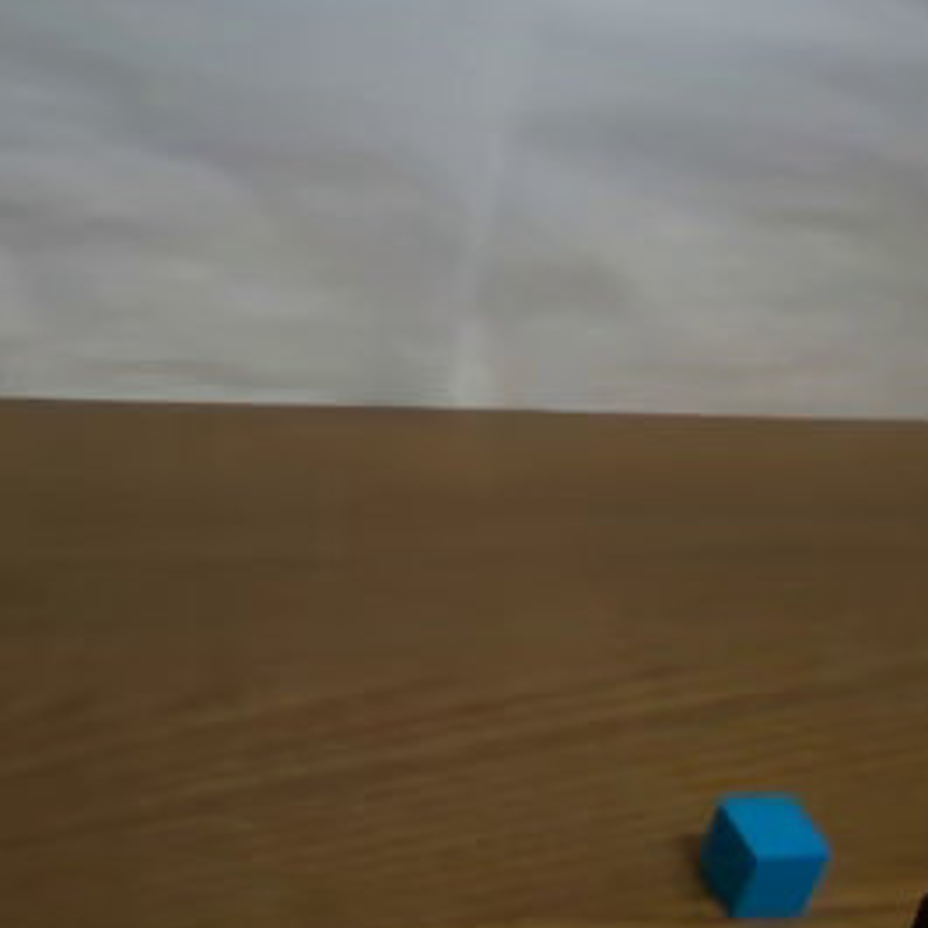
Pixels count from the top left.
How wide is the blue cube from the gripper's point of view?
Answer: approx. 3.8 centimetres
